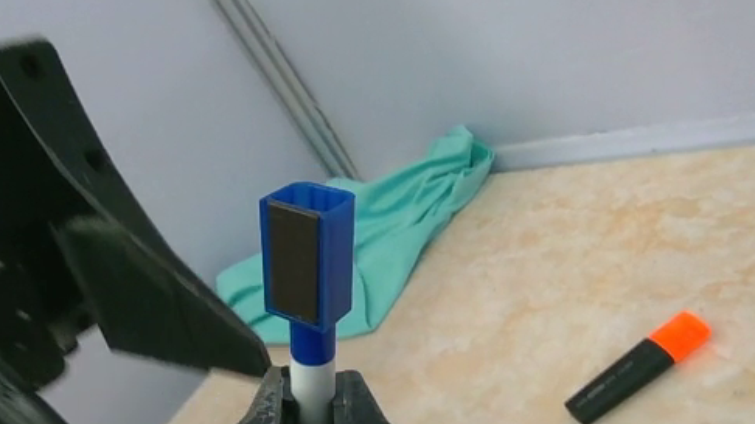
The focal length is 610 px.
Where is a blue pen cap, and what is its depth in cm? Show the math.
Pixel: (305, 219)
Edges: (306, 182), (306, 328)
Size in the image = 328 - 182 = 146 px
True size ≈ 2.6 cm
Distance from the camera = focal length · true size / size in the image = 610 · 2.6 / 146 = 10.9 cm
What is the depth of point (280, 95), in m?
0.866
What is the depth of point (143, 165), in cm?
75.2
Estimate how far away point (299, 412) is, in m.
0.118
